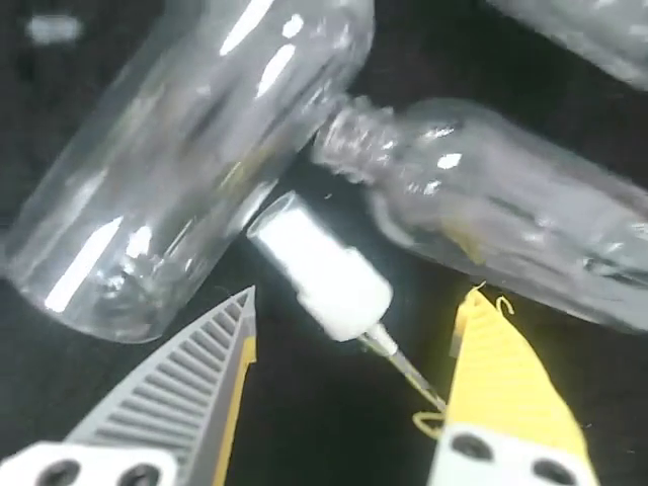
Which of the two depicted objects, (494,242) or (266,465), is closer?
(494,242)

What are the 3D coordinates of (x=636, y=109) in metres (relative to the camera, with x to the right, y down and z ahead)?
(0.111, -0.043, 0.157)

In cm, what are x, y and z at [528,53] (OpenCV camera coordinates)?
(6.7, -5.7, 14.4)

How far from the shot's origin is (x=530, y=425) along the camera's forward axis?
83 mm

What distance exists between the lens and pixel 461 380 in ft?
0.304

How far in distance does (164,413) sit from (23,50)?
9.9 cm

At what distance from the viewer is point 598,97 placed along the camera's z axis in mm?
153

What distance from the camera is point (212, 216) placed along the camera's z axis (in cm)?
10.5

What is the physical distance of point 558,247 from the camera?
0.399ft

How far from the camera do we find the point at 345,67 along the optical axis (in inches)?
4.19

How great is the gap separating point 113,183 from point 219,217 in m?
0.023

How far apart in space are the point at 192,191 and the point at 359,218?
62 mm

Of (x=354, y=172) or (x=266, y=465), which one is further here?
(x=266, y=465)

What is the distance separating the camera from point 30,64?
120 mm

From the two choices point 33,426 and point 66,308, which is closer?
point 66,308

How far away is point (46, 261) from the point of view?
0.096 meters

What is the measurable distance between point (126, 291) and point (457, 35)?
0.384ft

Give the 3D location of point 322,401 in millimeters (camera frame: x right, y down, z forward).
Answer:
(3, 58, 161)

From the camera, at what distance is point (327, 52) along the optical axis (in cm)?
9.9

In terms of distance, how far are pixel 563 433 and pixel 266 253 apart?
8.2cm

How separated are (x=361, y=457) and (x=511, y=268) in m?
0.092
